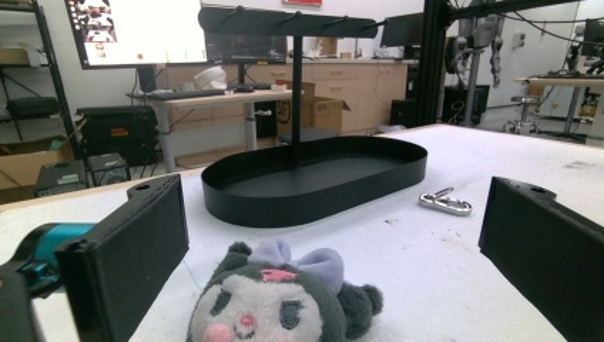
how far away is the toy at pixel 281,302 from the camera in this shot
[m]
0.116 meters
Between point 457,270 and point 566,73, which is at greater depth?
point 566,73
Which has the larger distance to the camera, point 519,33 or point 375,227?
point 519,33
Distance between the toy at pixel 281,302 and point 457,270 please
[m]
0.155 meters
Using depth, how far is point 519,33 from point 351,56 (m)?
2.418 meters
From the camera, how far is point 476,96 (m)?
3.773 meters
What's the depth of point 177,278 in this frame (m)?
0.210 meters
